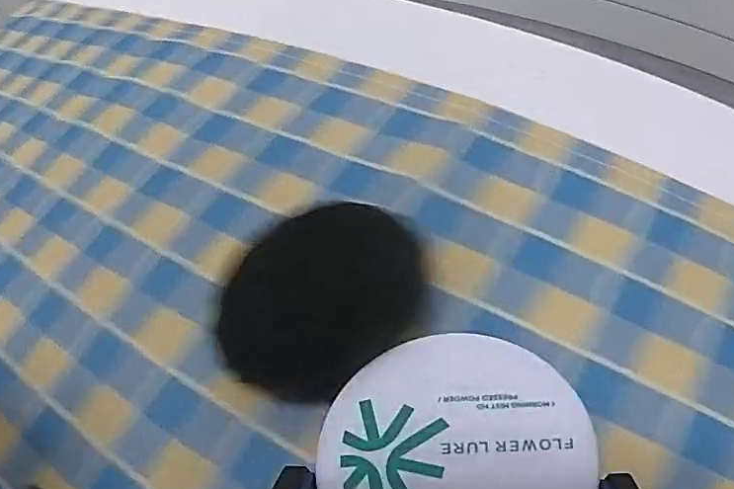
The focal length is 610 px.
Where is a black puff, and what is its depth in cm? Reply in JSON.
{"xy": [328, 290], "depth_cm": 14.8}
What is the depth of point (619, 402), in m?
0.137
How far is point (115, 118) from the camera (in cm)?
19.2
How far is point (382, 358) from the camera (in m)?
0.124
